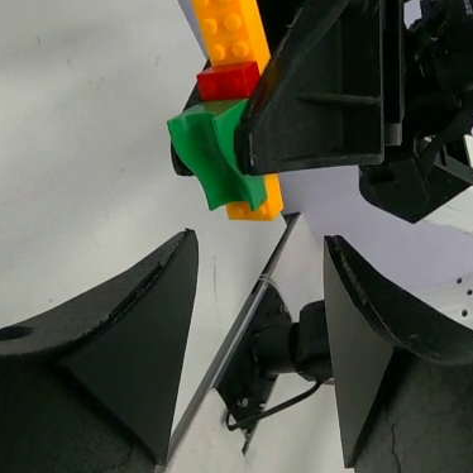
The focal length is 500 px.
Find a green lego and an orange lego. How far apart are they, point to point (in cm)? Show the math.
Green lego: pixel (201, 130), depth ~ 13.4 cm
Orange lego: pixel (224, 0), depth ~ 13.7 cm
Offset across the image ~ 3.7 cm
Depth offset = 13.7 - 13.4 = 0.3 cm
Distance = sqrt(offset across the image**2 + depth offset**2) = sqrt(3.7**2 + 0.3**2) = 3.7 cm
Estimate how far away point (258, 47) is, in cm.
14.7
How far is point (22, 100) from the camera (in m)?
0.449
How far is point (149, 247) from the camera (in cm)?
54.5
